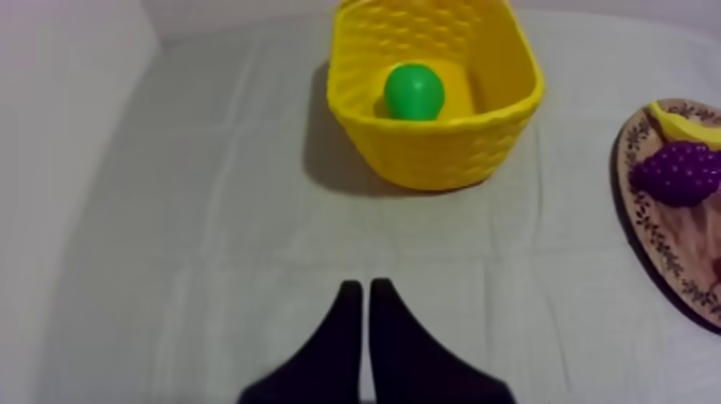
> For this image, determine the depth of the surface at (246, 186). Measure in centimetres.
45.1 cm
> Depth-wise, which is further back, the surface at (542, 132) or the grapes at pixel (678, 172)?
the surface at (542, 132)
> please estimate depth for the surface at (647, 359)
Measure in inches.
11.2 in
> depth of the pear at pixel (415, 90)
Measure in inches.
16.0 in
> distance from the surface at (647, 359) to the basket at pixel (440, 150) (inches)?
10.5 in
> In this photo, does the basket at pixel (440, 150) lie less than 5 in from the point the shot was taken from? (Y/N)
N
